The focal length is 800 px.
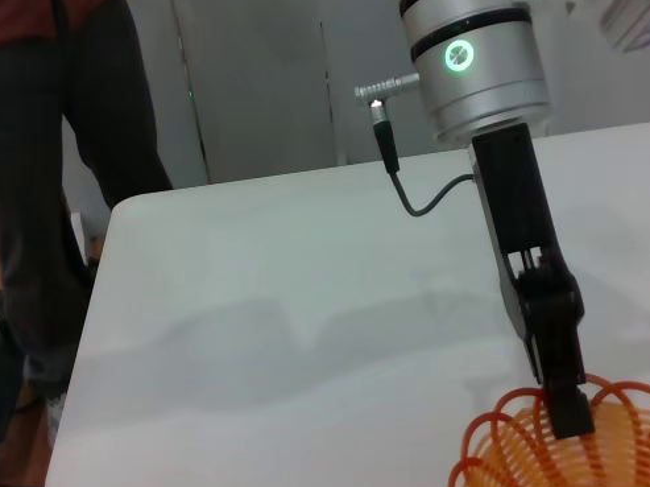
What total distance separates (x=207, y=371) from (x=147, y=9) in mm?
1356

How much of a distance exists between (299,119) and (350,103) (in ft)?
0.407

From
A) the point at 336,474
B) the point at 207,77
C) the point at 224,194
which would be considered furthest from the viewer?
the point at 207,77

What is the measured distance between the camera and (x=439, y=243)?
65.9 centimetres

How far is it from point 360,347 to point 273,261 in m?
0.139

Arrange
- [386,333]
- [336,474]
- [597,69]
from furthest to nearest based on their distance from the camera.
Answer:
[597,69]
[386,333]
[336,474]

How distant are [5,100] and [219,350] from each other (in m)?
0.814

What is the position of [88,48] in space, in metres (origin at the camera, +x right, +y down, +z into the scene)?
(-0.381, -0.315, 1.298)

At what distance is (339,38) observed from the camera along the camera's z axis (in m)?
1.748

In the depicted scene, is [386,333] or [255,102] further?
[255,102]

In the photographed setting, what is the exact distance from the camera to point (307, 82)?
1.814 m

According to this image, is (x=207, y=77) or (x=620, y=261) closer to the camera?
(x=620, y=261)

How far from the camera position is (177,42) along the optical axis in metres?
1.765

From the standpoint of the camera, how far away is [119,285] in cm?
64.0

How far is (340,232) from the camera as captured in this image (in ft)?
2.255

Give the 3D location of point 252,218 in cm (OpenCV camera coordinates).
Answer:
(-6.6, -2.3, 72.4)

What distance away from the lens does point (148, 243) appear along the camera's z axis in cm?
69.7

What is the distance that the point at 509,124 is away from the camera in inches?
14.09

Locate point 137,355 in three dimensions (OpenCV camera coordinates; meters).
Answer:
(-0.131, 0.079, 0.559)

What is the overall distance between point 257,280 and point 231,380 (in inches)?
4.81

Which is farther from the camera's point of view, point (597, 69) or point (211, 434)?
point (597, 69)

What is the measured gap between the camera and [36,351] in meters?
1.494

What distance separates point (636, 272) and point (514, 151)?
0.293 meters
